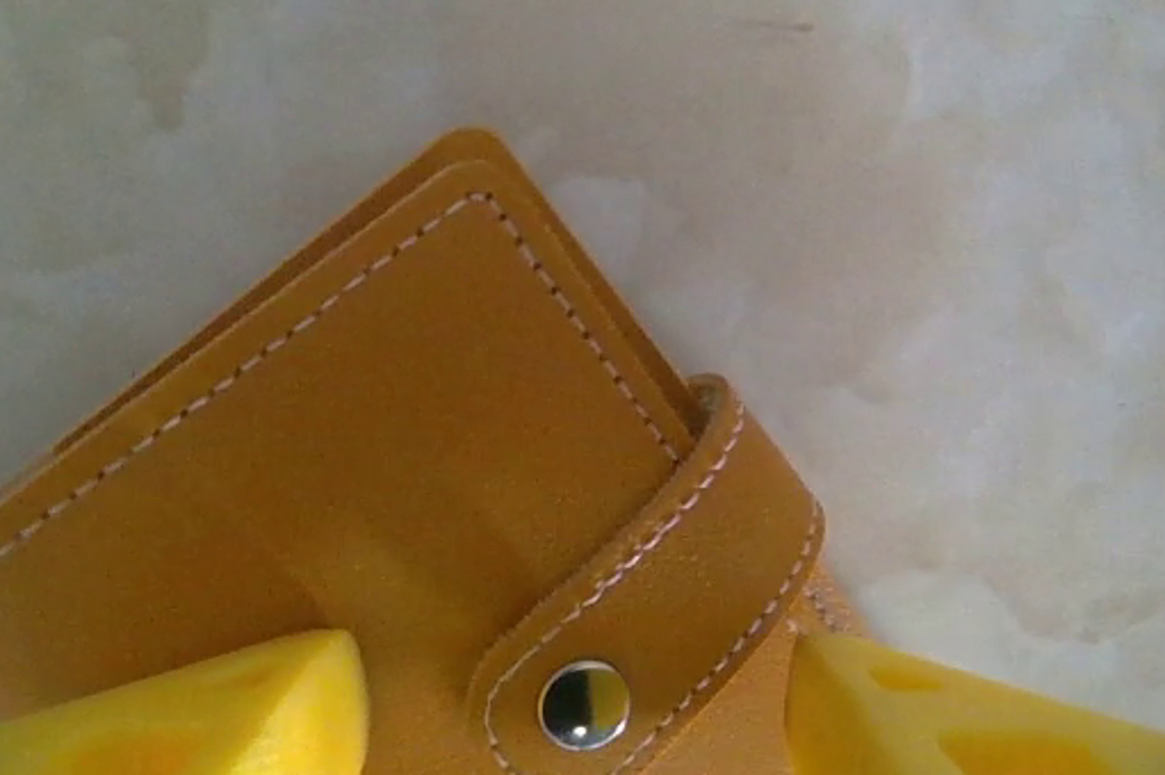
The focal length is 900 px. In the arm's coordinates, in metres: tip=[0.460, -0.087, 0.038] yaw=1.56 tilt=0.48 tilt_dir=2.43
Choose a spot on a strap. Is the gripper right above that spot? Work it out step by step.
Strap: pixel (660, 582)
Where the gripper would land: (571, 676)
Gap right in the image ≈ 0.007 m
Gap up in the image ≈ 0.011 m
Image right, in the arm's axes = (cos(yaw), sin(yaw)) = (cos(1.56), sin(1.56)) = (0.011, 1.000)
Image up, in the arm's axes = (-sin(yaw), cos(yaw)) = (-1.000, 0.011)
Move = gap right × image right + gap up × image up = 0.007 × (0.011, 1.000) + 0.011 × (-1.000, 0.011) = (-0.011, 0.007) m
New position = tip + move = (0.460, -0.087) + (-0.011, 0.007) = (0.449, -0.080) m
Length of the move = √((-0.011)² + 0.007²) = 0.013 m
Lined up (within 0.02 m)? 0.013 < 0.02, so yes
